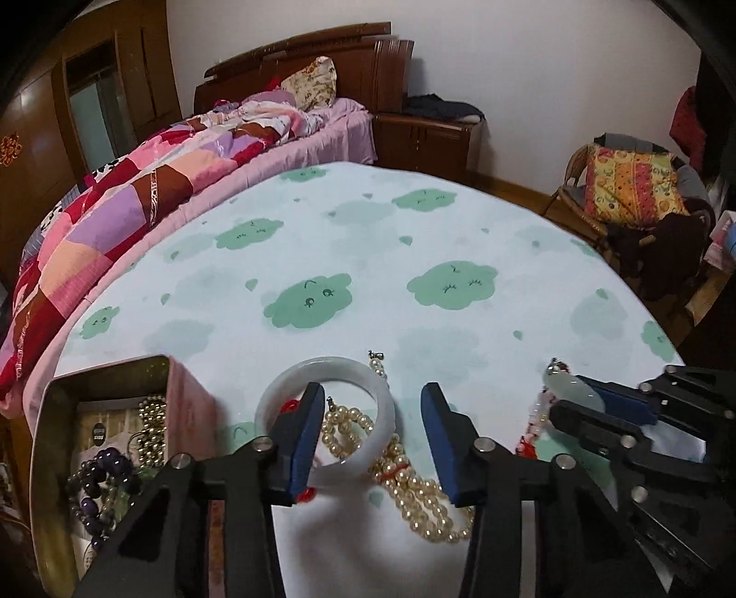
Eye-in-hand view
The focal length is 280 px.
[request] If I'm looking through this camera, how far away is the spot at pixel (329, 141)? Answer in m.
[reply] 1.063 m
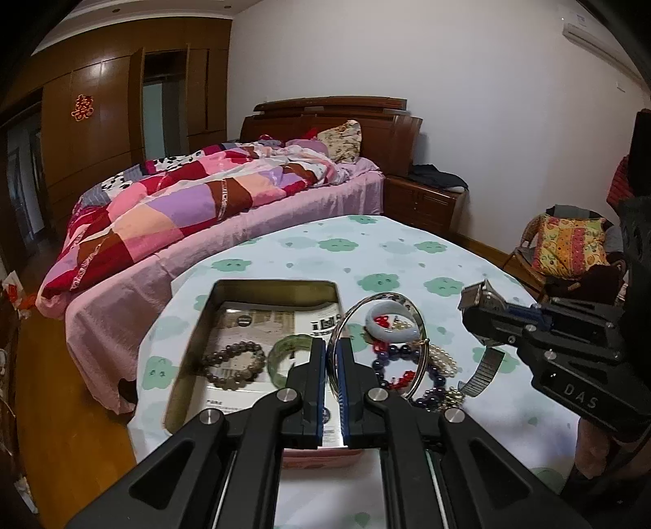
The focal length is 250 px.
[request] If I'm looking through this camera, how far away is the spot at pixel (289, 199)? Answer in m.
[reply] 1.137 m
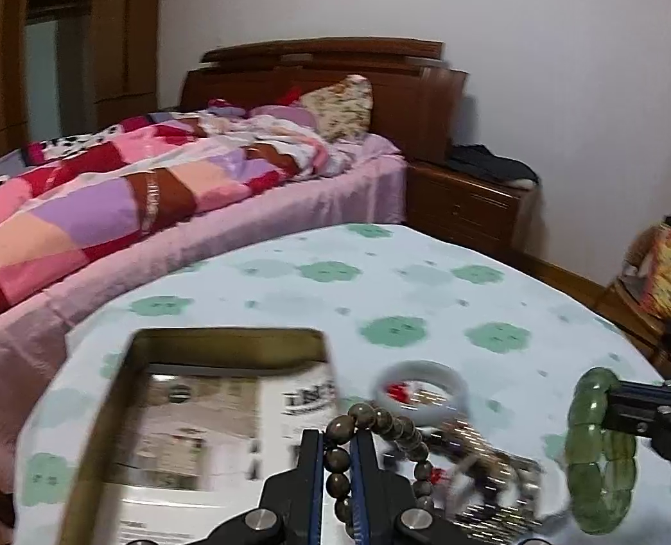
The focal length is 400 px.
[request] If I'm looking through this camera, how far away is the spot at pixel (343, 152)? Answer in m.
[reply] 1.541 m
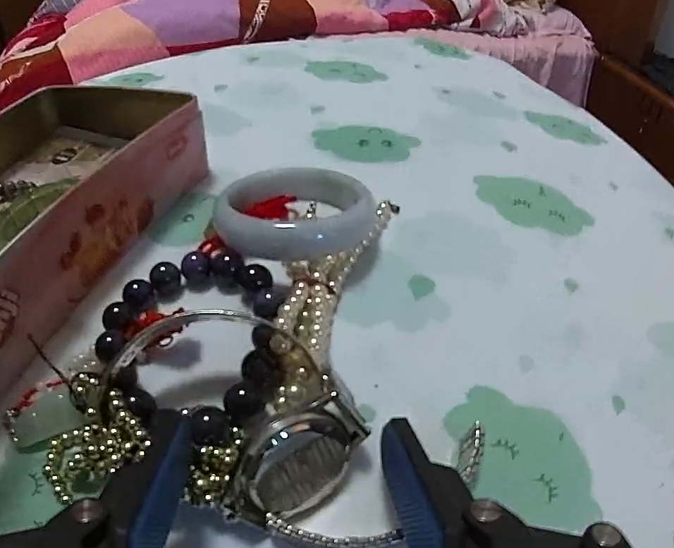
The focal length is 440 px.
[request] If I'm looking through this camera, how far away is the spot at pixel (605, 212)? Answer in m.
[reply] 0.222 m
